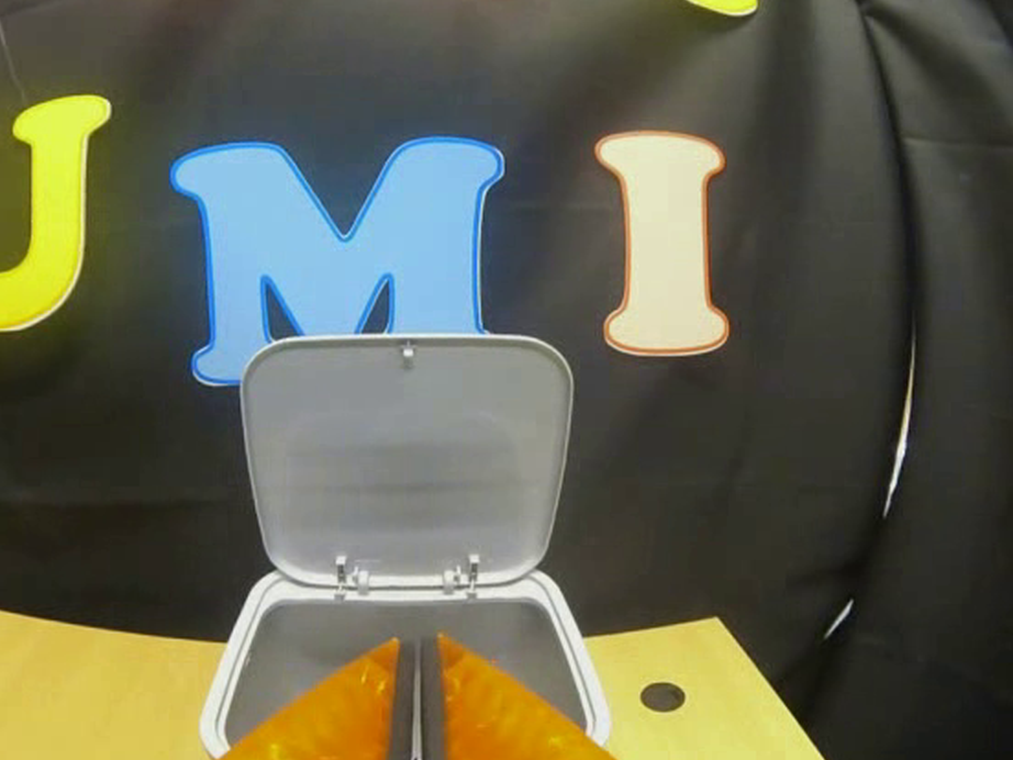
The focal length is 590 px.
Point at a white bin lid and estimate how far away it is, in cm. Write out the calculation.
Pixel: (404, 426)
Endpoints: (248, 462), (564, 462)
Size in pixels = 564 - 248 = 316 px
Real size ≈ 19.7 cm
Depth = focal length * real size / size in pixels = 590 * 19.7 / 316 = 36.8 cm
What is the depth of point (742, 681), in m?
0.56
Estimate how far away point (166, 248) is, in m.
0.56
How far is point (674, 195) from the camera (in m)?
0.60
